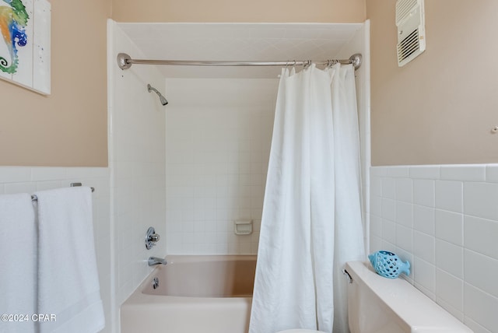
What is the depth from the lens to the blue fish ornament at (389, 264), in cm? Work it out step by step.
Edge pixels: (368, 256), (410, 273)
Physical size across the view ≈ 19.6 cm
Apparent size = √((410 − 368)² + (273 − 256)²) = 45 px
Focal length ≈ 200 px
Depth = focal length × physical size ÷ apparent size = 200 × 19.6 ÷ 45 = 87.1 cm
